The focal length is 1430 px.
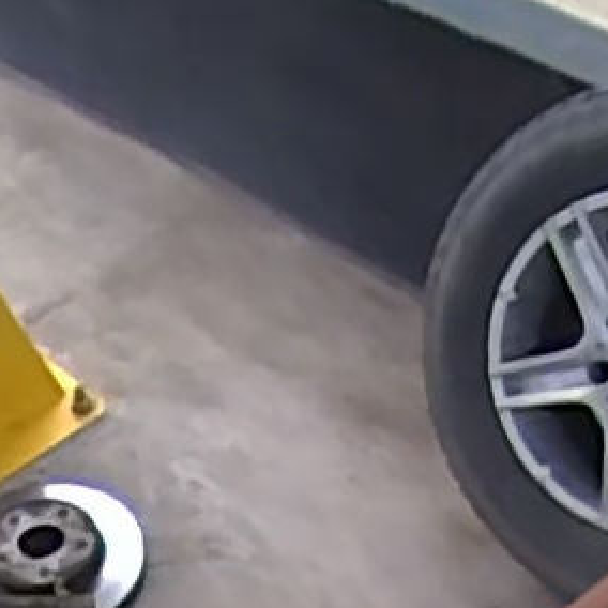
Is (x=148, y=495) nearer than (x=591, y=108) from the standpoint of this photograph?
No

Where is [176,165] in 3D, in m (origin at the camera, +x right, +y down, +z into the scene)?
(-0.219, -0.236, 2.466)

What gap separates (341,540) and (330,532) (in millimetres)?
19

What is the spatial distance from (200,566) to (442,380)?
0.402 meters

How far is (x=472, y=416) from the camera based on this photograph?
1.706m

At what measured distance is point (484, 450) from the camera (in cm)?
170.0

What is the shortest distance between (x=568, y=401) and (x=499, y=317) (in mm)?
125

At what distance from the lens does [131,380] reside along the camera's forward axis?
6.935 ft

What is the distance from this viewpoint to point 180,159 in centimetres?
244.8

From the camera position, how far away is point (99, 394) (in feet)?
6.822

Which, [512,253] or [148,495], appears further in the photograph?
[148,495]

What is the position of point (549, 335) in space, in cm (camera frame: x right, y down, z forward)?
(27.7, 3.6, 163.6)

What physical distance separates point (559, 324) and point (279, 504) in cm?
49.7

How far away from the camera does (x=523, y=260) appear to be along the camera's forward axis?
1.640 m

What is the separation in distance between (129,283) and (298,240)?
0.935ft

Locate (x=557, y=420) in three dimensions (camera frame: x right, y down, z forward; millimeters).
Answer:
(290, 134, 1649)

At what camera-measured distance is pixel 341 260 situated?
7.468 feet

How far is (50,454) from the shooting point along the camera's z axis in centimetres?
197.5

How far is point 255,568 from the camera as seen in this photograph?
1.835 metres

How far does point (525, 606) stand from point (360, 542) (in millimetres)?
247
